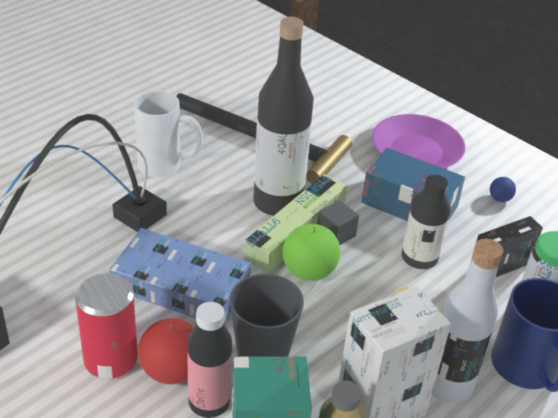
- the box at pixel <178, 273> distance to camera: 116.5 cm
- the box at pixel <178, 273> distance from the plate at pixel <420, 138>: 52.3 cm
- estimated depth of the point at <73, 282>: 119.6 cm
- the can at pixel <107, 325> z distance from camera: 101.1 cm
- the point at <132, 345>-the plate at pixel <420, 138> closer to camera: the point at <132, 345>
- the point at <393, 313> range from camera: 96.3 cm
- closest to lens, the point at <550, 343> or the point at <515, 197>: the point at <550, 343>
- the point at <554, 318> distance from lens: 112.4 cm
